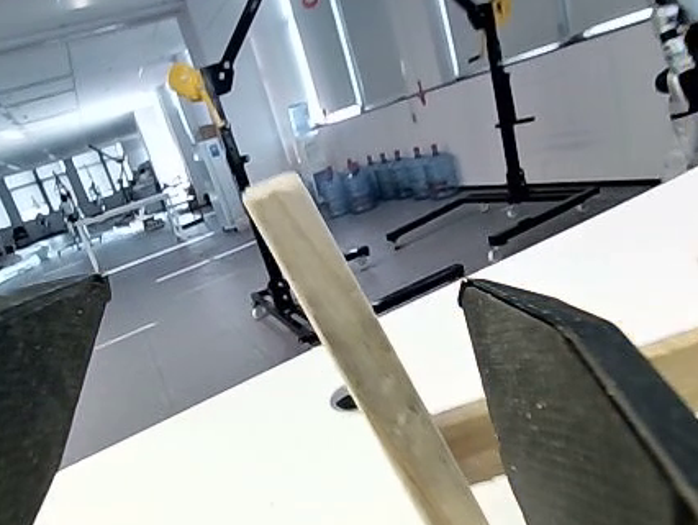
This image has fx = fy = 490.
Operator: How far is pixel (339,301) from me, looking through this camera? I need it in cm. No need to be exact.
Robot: 13 centimeters
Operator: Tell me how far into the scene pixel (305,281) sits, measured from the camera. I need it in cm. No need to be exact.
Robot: 13 centimeters
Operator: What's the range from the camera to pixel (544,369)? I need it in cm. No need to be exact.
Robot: 8 centimeters
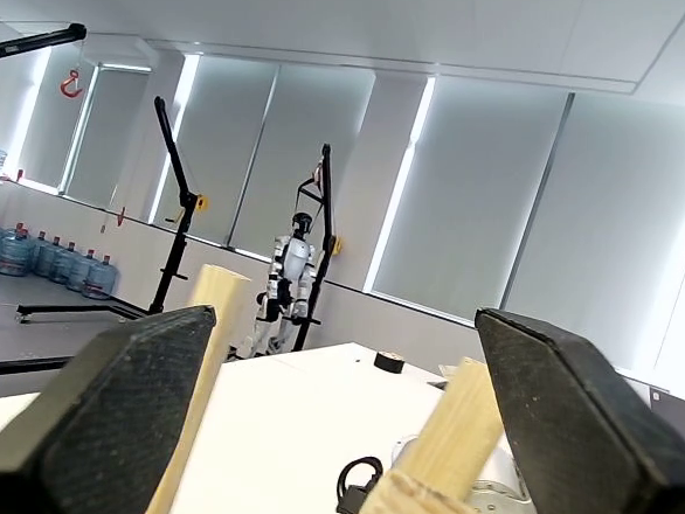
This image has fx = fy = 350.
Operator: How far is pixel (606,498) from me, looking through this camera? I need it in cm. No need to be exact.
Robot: 7 centimeters
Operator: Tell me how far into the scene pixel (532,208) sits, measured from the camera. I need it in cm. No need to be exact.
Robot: 245 centimeters
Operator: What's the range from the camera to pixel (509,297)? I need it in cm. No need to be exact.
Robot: 243 centimeters
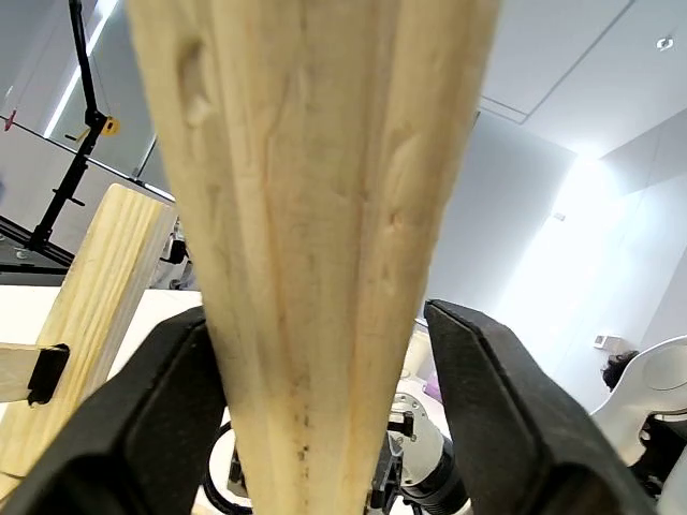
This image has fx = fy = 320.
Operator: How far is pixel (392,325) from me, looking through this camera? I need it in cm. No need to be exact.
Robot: 7 centimeters
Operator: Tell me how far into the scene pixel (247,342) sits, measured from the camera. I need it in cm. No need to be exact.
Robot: 7 centimeters
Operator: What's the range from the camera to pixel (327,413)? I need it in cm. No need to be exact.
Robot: 8 centimeters
